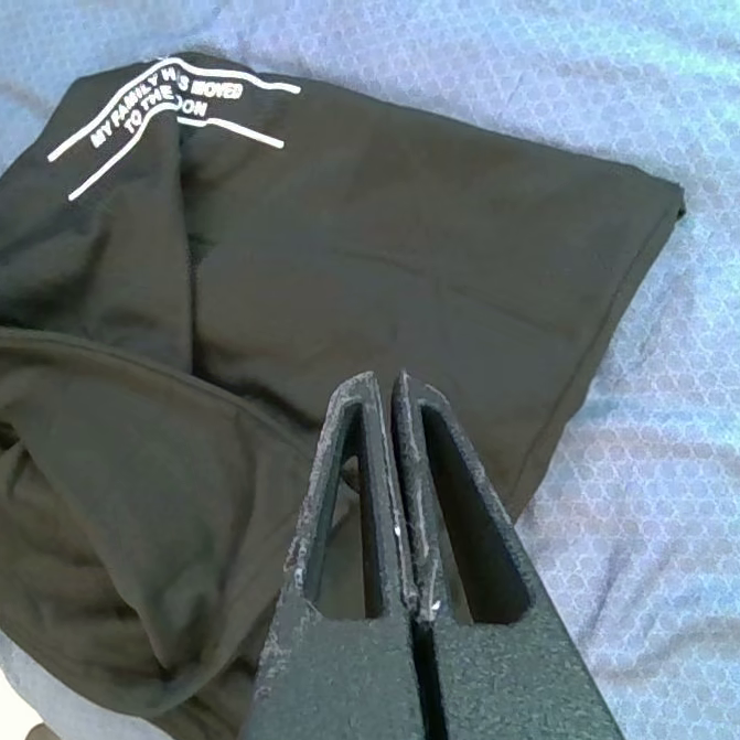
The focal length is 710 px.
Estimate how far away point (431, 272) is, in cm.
31.1
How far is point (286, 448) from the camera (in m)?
0.318
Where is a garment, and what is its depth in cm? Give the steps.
Position in the image: (255, 235)
Edge pixels: (7, 632), (433, 115)
Span in pixels = √((433 - 7)² + (632 - 115)²) = 670 px
Actual span ≈ 33.3 cm
Depth = focal length · actual span / span in pixels = 710 · 33.3 / 670 = 35.3 cm
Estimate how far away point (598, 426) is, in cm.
29.0
